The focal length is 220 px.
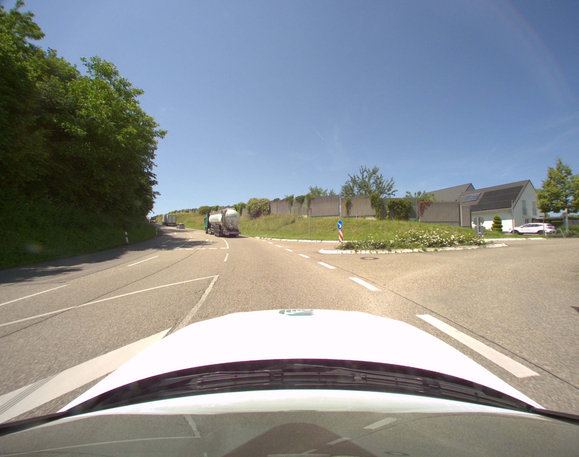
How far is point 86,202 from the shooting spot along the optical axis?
18121mm

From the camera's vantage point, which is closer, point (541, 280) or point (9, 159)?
point (541, 280)

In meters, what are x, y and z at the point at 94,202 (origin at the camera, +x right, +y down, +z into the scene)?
(-17.40, -2.15, 18.97)

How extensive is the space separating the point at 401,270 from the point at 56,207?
1914cm

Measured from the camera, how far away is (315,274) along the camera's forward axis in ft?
22.8

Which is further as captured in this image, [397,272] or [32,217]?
[32,217]

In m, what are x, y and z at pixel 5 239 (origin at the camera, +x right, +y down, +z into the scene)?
(-13.44, 0.59, 10.09)

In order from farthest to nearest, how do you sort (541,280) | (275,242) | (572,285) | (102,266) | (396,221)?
(396,221) > (275,242) > (102,266) > (541,280) > (572,285)

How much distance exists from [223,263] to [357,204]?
76.8ft

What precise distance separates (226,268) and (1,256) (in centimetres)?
999

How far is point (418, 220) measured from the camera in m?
27.1

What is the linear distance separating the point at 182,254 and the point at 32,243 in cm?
719

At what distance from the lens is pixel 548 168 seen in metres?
23.5

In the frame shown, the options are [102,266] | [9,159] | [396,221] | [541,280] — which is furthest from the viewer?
[396,221]

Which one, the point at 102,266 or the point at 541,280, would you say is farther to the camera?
the point at 102,266

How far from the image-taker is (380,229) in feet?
81.8

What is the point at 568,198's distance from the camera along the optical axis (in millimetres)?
23587

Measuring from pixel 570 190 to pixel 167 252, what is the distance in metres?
36.3

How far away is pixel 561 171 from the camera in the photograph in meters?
23.0

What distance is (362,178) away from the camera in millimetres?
32284

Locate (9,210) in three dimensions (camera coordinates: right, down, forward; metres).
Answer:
(-14.36, -0.84, 10.94)

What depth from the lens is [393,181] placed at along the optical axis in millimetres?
32440

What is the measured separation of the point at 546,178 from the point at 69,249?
138 feet
